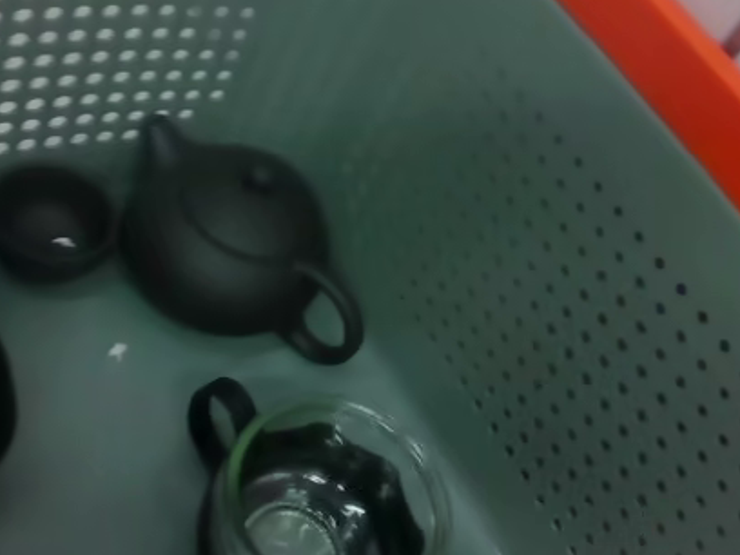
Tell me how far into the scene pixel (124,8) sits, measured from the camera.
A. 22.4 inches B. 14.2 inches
B. 14.2 inches
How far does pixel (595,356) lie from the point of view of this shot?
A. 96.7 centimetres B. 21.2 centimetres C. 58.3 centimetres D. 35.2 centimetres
D. 35.2 centimetres
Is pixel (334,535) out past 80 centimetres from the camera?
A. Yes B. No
B. No
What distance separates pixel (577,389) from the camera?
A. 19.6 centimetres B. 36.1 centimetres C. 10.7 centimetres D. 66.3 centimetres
B. 36.1 centimetres
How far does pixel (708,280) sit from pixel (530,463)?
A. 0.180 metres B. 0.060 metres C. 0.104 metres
C. 0.104 metres
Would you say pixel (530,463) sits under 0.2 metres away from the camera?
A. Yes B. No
B. No
